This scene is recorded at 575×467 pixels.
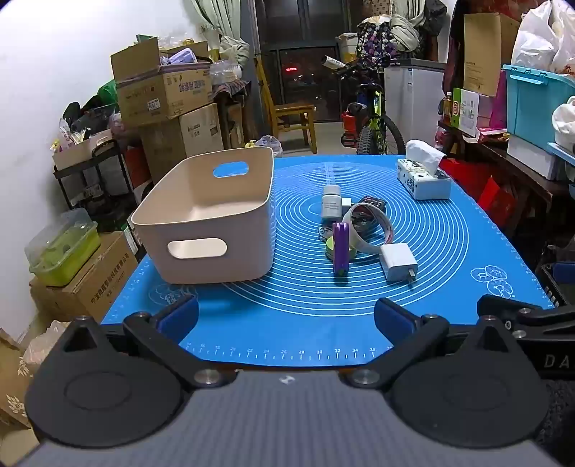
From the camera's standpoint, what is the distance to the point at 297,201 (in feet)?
1.869

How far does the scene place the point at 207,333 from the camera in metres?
0.304

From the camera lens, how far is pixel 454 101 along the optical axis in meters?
1.035

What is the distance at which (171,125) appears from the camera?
3.317 ft

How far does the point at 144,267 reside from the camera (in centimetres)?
41.9

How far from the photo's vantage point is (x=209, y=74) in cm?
118.4

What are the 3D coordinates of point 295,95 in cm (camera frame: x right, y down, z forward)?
(10.6, -179.3, 308.1)

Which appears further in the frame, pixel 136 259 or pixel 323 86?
pixel 323 86

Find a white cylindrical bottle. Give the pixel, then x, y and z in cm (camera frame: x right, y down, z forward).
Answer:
(332, 206), at (7.8, -5.1, 46.1)

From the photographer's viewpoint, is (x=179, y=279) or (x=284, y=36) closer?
(x=179, y=279)

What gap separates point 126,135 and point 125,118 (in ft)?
0.457

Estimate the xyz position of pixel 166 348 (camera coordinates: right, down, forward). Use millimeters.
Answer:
(-36, 34, 70)

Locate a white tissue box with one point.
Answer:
(424, 181)

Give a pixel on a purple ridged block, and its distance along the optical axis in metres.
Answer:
(340, 247), 0.349 metres

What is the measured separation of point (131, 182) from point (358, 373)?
1318mm

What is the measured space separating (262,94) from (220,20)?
0.759m

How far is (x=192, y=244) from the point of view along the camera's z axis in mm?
461

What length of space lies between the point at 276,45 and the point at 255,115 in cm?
132.4

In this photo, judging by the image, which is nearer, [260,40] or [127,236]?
[127,236]

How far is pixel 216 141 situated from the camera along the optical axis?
1.343 meters
